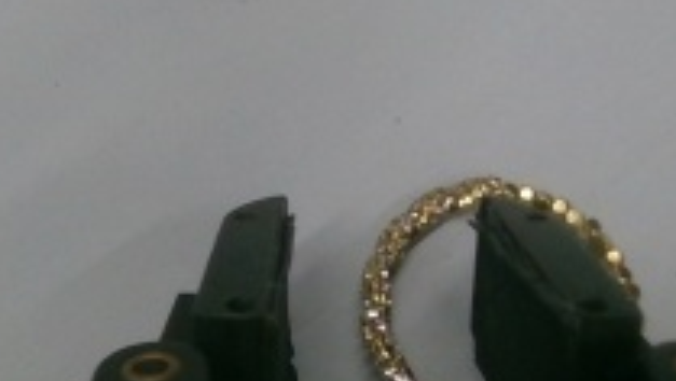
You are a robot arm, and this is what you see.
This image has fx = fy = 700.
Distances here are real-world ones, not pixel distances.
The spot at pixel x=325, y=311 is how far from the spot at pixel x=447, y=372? Somewhere around 0.022 m.
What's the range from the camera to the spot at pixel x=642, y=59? The spot at pixel x=642, y=59 sits about 0.133 m away.
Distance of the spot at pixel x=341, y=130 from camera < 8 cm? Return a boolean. False
